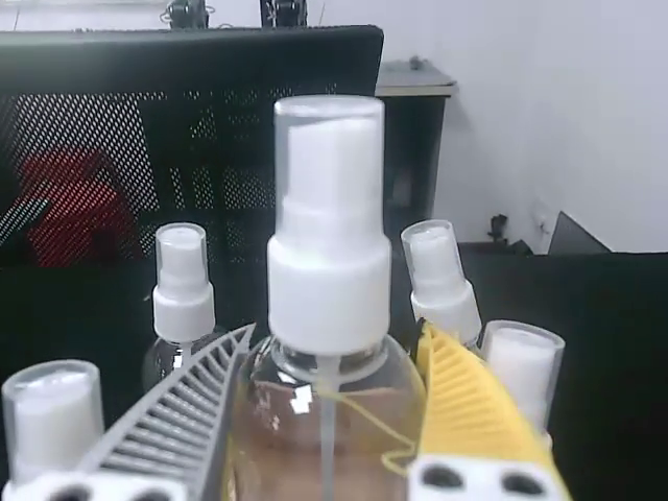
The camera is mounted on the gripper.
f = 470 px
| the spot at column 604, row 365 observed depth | 34 cm. |
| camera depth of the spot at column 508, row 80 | 165 cm. |
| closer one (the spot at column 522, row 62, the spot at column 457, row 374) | The spot at column 457, row 374. |
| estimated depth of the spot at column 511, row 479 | 7 cm. |
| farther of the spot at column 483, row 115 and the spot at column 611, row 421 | The spot at column 483, row 115. |
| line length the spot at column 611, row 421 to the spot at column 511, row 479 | 27 cm. |
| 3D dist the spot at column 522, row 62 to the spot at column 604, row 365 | 156 cm. |
